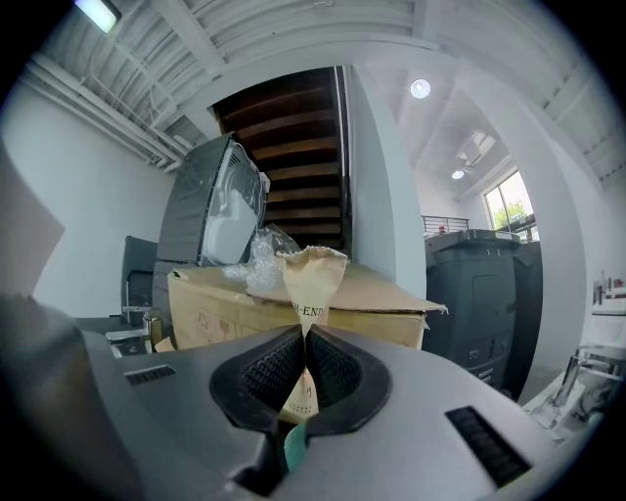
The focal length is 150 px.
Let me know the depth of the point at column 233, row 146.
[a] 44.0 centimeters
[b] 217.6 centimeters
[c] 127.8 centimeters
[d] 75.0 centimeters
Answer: [d] 75.0 centimeters
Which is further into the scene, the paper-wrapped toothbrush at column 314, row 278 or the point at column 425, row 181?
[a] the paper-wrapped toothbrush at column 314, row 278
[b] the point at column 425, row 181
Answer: [b] the point at column 425, row 181
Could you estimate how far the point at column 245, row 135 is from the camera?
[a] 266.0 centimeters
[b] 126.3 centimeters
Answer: [b] 126.3 centimeters
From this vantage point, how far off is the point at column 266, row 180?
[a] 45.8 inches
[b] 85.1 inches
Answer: [a] 45.8 inches
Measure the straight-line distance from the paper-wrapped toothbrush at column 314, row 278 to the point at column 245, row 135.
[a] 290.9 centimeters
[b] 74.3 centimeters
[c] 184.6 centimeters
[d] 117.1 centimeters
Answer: [c] 184.6 centimeters
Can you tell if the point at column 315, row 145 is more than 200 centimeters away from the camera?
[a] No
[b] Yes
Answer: [a] No
